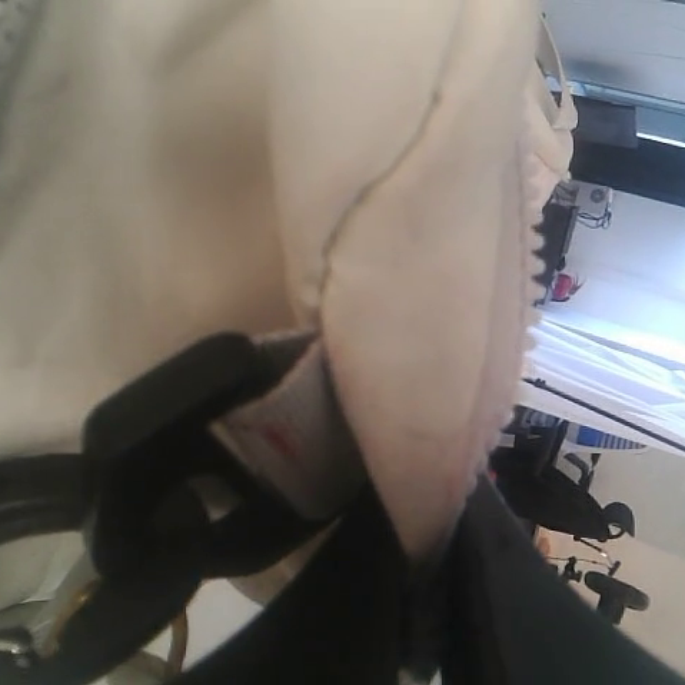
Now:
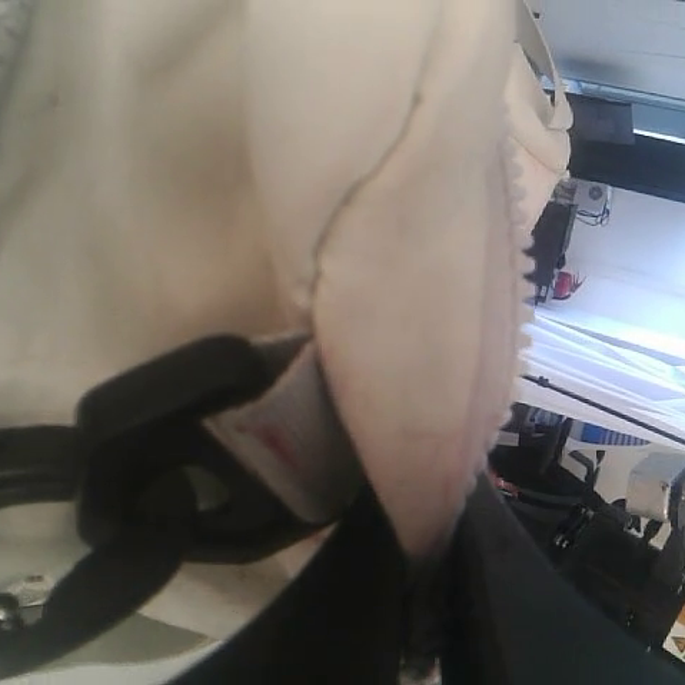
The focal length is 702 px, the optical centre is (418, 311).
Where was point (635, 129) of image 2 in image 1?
[638, 132]
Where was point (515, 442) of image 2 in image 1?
[511, 444]
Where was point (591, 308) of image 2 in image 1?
[589, 310]
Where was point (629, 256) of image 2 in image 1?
[630, 259]
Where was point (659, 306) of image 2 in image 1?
[658, 310]
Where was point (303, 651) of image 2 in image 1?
on the gripper
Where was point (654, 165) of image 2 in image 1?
[656, 168]
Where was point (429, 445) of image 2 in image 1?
moved
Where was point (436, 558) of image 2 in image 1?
on the gripper
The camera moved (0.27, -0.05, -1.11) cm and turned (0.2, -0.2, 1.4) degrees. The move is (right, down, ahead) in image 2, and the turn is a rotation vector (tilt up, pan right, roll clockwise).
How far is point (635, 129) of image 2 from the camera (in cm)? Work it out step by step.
Same point in image 1: (638, 132)
Lens distortion: small
With the camera's turn undone = (638, 132) rotated by (-0.2, 0.2, -1.4) degrees = (636, 129)
Shift in x = 636 - 635 = 1 px, too small to triangulate
Estimated depth ≈ 348.8 cm
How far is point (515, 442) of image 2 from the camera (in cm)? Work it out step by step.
Same point in image 1: (511, 444)
Lens distortion: small
With the camera's turn undone = (511, 444) rotated by (-0.2, 0.2, -1.4) degrees = (517, 444)
Shift in x = 517 - 515 = 2 px, too small to triangulate
Estimated depth ≈ 300.6 cm
